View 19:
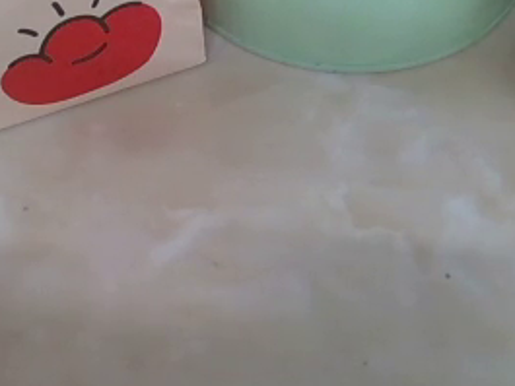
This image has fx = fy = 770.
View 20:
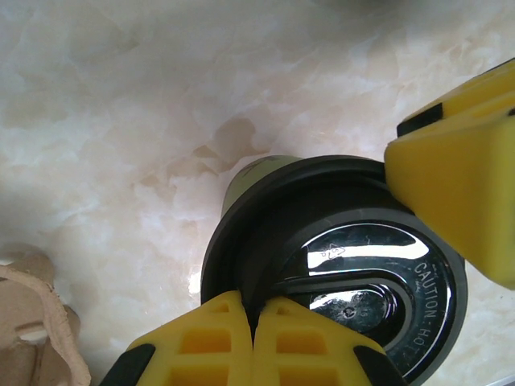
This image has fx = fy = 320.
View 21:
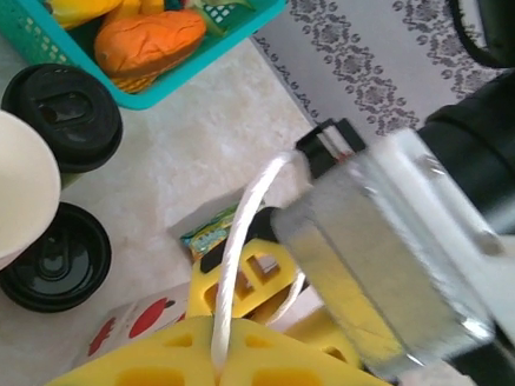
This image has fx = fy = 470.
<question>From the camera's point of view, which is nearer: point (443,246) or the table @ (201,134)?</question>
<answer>point (443,246)</answer>
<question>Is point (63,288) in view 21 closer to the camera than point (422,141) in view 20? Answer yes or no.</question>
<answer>no</answer>
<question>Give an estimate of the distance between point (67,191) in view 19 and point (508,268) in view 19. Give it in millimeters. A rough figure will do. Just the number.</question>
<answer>102</answer>
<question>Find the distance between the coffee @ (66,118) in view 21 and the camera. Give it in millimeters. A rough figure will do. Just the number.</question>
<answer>315</answer>
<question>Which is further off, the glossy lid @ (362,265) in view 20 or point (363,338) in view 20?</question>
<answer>glossy lid @ (362,265) in view 20</answer>
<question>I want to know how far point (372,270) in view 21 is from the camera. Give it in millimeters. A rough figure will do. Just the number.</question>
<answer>96</answer>
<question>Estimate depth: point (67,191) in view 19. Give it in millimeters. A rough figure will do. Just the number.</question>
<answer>184</answer>
